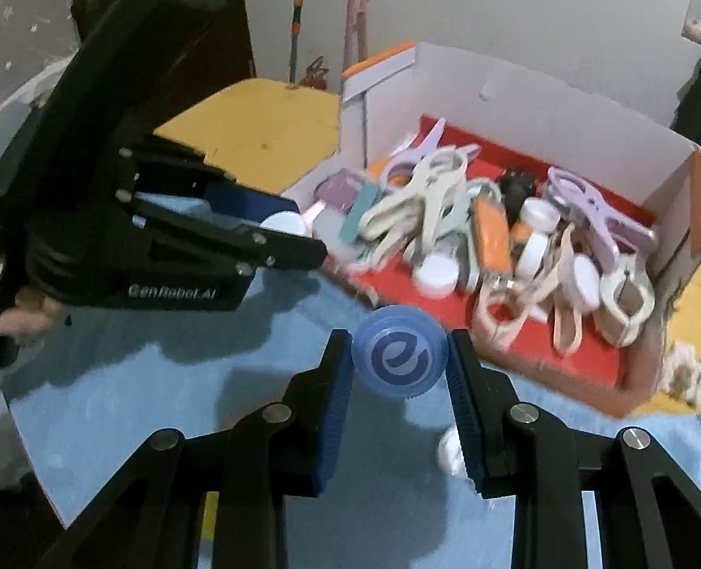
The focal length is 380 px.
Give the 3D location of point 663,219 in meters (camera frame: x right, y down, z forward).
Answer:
(0.269, -0.050, 0.240)

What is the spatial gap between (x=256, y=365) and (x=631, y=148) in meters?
0.334

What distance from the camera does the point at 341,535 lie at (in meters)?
0.173

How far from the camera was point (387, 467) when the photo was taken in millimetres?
194

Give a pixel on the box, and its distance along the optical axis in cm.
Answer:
(614, 142), 24.2 cm

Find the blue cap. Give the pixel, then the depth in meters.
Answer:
(400, 358), 0.119 meters

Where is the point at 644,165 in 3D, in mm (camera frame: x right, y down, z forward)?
(244, -95, 234)

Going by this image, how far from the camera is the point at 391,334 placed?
0.394ft

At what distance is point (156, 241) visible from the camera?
116mm

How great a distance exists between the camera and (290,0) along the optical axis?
123.6cm

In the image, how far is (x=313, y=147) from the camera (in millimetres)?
390

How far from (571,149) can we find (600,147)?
28 mm

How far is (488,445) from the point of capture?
7.1 cm

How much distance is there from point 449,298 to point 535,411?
179 mm

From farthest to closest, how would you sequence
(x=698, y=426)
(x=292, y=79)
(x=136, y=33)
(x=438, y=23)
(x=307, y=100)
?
(x=292, y=79)
(x=438, y=23)
(x=307, y=100)
(x=698, y=426)
(x=136, y=33)

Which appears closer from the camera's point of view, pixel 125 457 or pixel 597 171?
pixel 125 457

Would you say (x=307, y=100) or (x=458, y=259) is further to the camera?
(x=307, y=100)

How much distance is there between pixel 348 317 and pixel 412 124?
0.767ft

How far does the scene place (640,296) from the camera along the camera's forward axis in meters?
0.195
